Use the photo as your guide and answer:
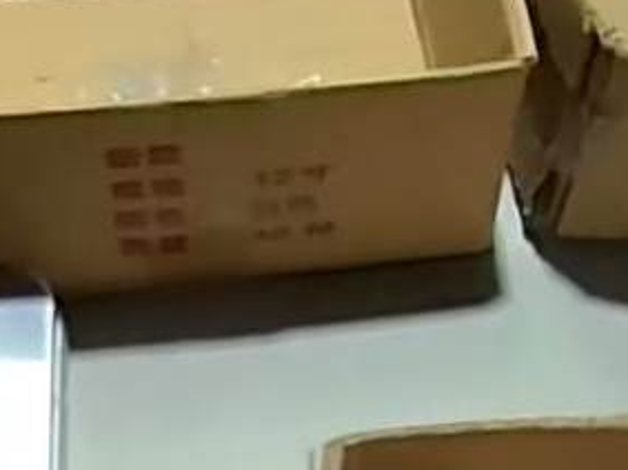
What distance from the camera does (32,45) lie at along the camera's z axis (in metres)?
0.66

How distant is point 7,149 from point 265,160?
0.10 meters

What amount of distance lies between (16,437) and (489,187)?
21.5 centimetres

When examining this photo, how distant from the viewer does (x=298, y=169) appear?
517mm

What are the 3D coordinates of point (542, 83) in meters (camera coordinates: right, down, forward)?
(0.095, -0.063, 0.555)

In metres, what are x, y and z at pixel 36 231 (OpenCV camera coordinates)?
(-0.111, -0.001, 0.533)

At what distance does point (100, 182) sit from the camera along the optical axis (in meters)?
0.51

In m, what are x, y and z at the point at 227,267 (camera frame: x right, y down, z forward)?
(-0.037, 0.014, 0.566)

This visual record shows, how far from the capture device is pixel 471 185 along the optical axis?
551 millimetres

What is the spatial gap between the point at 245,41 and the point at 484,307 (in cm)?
18.5

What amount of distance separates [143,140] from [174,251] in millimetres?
73

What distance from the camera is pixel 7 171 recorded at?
0.50 metres

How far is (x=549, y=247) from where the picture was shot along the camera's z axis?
590 millimetres

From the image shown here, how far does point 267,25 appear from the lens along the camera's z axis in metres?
0.66

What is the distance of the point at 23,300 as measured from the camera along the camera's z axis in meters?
0.54

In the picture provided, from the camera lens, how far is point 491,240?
0.60 meters
